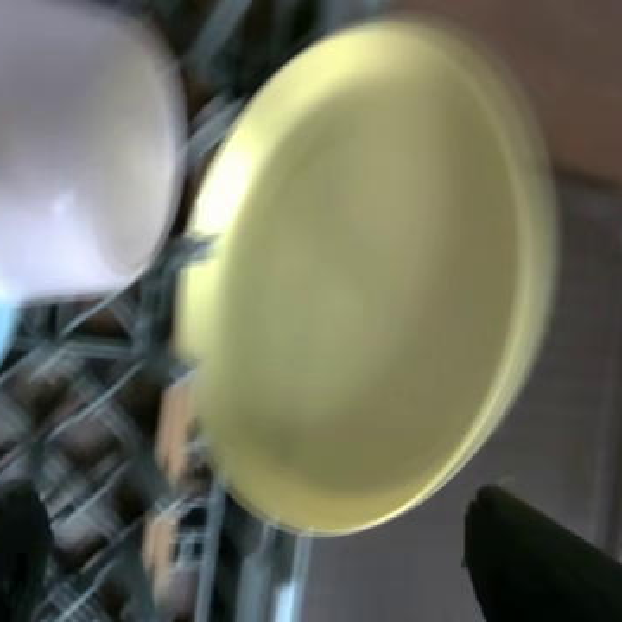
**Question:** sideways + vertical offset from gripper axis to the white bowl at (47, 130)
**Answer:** Aligning the claw with the white bowl at (47, 130) in the tool frame takes 65 mm left and 46 mm up.

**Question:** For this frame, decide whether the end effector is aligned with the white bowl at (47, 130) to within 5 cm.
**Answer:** no

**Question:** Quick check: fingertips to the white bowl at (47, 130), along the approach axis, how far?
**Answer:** Along the tool axis, the white bowl at (47, 130) sits beyond the tool tip by 112 mm.

